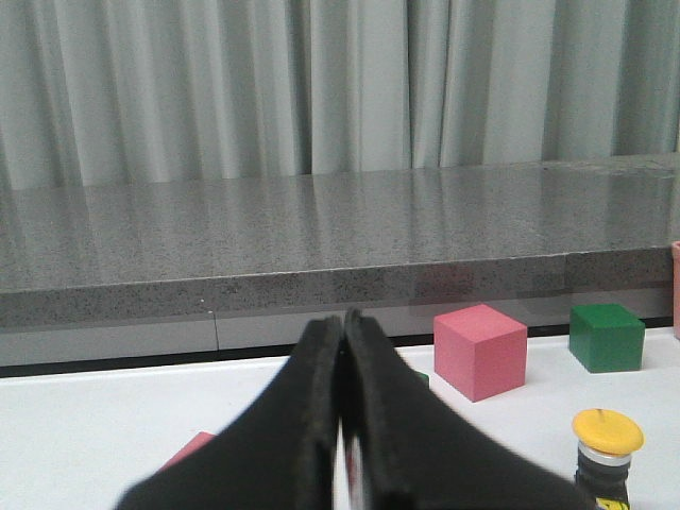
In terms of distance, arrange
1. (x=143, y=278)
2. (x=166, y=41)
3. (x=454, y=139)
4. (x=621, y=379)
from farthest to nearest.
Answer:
(x=454, y=139)
(x=166, y=41)
(x=143, y=278)
(x=621, y=379)

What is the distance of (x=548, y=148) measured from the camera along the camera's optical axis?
1.220 metres

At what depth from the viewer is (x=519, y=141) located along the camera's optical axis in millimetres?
1199

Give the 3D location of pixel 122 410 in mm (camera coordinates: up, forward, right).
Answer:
(-165, 485, -201)

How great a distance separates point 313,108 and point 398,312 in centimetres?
68.6

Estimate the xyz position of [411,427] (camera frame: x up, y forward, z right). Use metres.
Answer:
(-0.027, 0.073, 0.010)

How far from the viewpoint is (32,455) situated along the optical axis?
0.429 meters

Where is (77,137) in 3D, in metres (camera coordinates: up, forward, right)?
(0.196, 1.096, -0.550)

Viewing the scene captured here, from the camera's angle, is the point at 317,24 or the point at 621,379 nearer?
the point at 621,379

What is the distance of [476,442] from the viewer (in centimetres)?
6.9

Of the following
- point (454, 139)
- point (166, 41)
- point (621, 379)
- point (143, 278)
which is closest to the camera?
point (621, 379)

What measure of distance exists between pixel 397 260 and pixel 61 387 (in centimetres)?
36.6

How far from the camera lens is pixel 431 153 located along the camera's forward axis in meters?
1.175

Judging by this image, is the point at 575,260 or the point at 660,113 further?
the point at 660,113

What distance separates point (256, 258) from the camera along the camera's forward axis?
1.931 feet

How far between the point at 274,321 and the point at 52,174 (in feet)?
2.730

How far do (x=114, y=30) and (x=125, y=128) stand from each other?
198 mm

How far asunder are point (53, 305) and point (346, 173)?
72.8cm

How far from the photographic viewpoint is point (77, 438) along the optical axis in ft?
1.470

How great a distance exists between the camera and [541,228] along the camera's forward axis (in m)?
0.655

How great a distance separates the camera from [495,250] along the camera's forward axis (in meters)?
0.580

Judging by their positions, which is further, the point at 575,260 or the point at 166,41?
the point at 166,41

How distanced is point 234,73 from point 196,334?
0.707 metres
